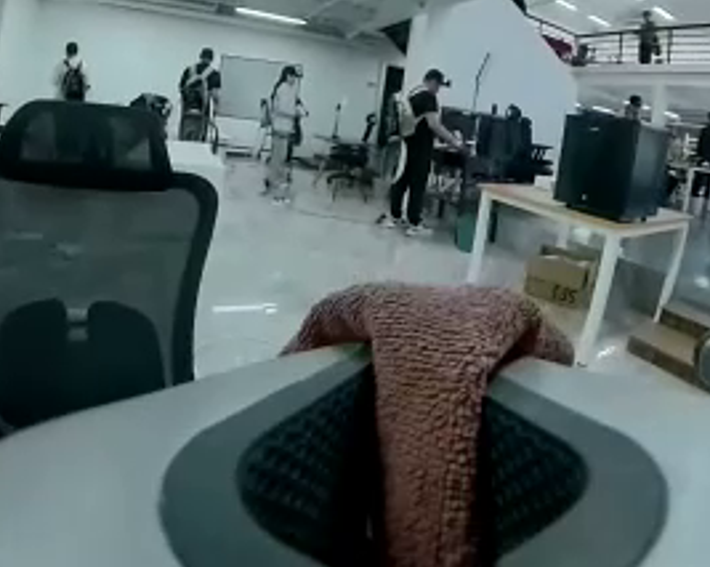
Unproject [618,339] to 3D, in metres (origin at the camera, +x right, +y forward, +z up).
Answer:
(1.549, 2.216, -0.423)

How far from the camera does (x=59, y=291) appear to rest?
71.7 cm

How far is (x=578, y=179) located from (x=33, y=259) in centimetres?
213.5

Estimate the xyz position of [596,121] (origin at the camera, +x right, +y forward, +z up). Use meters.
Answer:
(1.192, 1.637, 0.730)

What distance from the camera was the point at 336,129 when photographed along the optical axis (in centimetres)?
511.3

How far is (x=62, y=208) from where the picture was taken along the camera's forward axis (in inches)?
28.57

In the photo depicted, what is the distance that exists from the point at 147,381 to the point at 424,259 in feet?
9.097

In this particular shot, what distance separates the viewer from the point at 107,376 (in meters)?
0.740

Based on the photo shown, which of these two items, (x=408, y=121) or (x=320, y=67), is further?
(x=320, y=67)

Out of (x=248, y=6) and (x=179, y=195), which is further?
(x=248, y=6)

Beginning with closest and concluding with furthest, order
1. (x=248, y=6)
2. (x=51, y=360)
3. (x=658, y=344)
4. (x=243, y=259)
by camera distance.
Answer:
(x=51, y=360) < (x=658, y=344) < (x=243, y=259) < (x=248, y=6)

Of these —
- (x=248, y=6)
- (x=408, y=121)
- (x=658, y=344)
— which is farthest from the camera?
(x=248, y=6)

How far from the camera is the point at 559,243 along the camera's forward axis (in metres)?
2.987

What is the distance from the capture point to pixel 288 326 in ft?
7.167

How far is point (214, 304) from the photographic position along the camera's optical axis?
2.268 meters

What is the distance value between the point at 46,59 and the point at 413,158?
4.610m

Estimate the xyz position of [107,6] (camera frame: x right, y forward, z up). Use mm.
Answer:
(-3195, 3758, 3115)

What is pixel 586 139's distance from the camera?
5.609ft

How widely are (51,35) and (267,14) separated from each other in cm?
277.6

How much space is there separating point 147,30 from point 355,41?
2.751m

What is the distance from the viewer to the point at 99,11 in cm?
375.9

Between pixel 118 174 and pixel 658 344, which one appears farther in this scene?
pixel 658 344

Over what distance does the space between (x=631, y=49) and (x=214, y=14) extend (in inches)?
214.86
